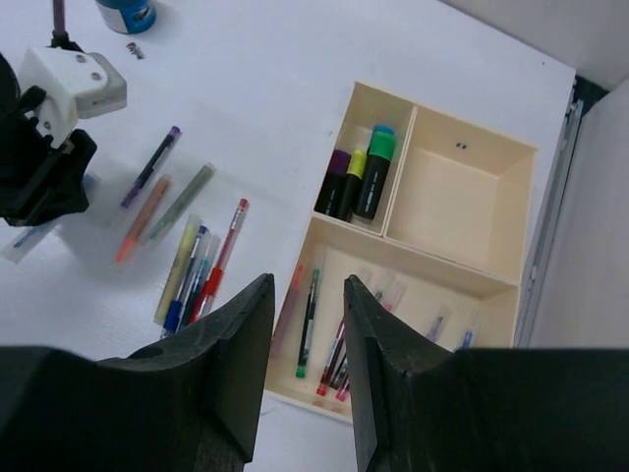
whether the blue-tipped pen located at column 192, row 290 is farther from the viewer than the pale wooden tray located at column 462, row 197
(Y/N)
N
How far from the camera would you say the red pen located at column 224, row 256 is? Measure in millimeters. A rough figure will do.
415 millimetres
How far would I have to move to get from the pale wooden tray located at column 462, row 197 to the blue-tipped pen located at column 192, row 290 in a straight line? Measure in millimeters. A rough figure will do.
339 millimetres
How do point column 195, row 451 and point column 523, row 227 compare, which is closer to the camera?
Point column 195, row 451
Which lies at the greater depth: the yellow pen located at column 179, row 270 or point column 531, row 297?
Point column 531, row 297
